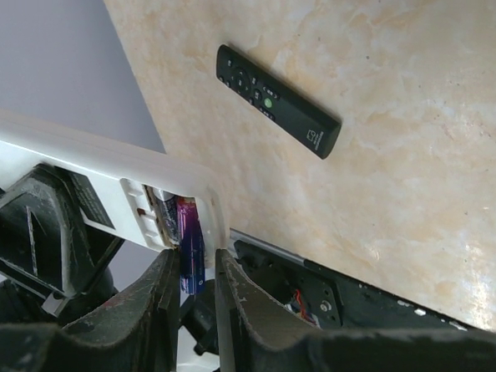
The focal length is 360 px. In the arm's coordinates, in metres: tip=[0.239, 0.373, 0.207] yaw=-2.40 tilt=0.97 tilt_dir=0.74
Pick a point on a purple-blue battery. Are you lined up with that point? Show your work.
Purple-blue battery: at (191, 246)
Where the gripper would land if it went straight down: (452, 103)
Offset right in the image ≈ 0.003 m
Offset up in the image ≈ 0.012 m (measured parallel to the ground, though from here the point appears below the landing spot)
Image right, in the arm's axes = (cos(yaw), sin(yaw)) = (cos(-2.40), sin(-2.40)) = (-0.737, -0.675)
Image up, in the arm's axes = (-sin(yaw), cos(yaw)) = (0.675, -0.737)
Move = offset right × image right + offset up × image up = 0.003 × (-0.737, -0.675) + 0.012 × (0.675, -0.737) = (0.006, -0.011) m
New position = tip + move = (0.239, 0.373) + (0.006, -0.011) = (0.245, 0.362) m
Length of the move = √(0.006² + (-0.011)²) = 0.013 m
Lined up (within 0.02 m)? 0.013 < 0.02, so yes
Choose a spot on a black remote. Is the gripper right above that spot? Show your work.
Black remote: at (290, 110)
Where the gripper would land if it went straight down: (452, 103)
Offset right in the image ≈ -0.110 m
Offset up in the image ≈ -0.065 m
Image right, in the arm's axes = (cos(yaw), sin(yaw)) = (cos(-2.40), sin(-2.40)) = (-0.737, -0.675)
Image up, in the arm's axes = (-sin(yaw), cos(yaw)) = (0.675, -0.737)
Move = offset right × image right + offset up × image up = -0.110 × (-0.737, -0.675) + (-0.065) × (0.675, -0.737) = (0.037, 0.122) m
New position = tip + move = (0.239, 0.373) + (0.037, 0.122) = (0.276, 0.495) m
Length of the move = √(0.037² + 0.122²) = 0.127 m
Lined up (within 0.02 m)? 0.127 ≥ 0.02, so no
